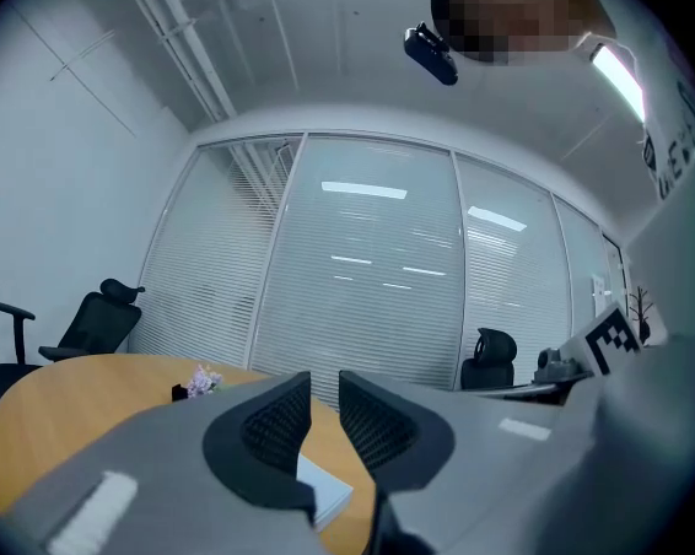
quick check: pixel (176, 391) or pixel (424, 224) closer to cam? Tell me briefly. Pixel (176, 391) is closer.
distance camera pixel (278, 134)
(Unit: cm) Tell me briefly. I'd estimate 119.6 centimeters.
How far is pixel (278, 134) to pixel (176, 391) (cm)? Tell me briefly. Approximately 169.9 centimeters.
Distance of pixel (394, 323) relative to pixel (193, 333) (cm)? Tell me briefly. The distance is about 116.4 centimeters.
